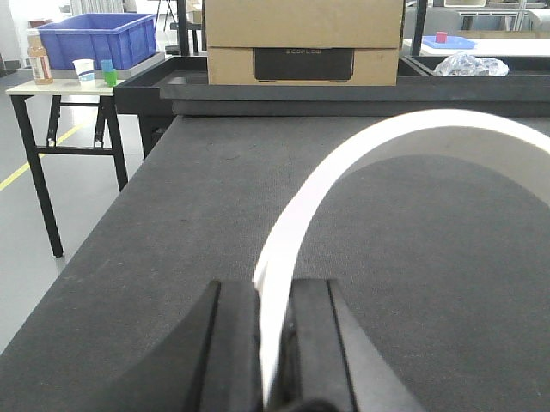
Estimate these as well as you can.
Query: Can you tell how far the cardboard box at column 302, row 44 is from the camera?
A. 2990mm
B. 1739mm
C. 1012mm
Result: C. 1012mm
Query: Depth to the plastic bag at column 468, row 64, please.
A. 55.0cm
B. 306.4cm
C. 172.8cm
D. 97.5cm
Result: C. 172.8cm
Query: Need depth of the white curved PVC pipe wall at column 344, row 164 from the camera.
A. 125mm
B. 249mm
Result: A. 125mm
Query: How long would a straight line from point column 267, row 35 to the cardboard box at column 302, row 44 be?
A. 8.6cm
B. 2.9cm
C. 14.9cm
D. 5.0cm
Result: A. 8.6cm
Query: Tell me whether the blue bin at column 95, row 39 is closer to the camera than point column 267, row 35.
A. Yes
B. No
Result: B. No
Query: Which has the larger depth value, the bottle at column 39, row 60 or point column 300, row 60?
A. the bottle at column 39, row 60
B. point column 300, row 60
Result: A. the bottle at column 39, row 60
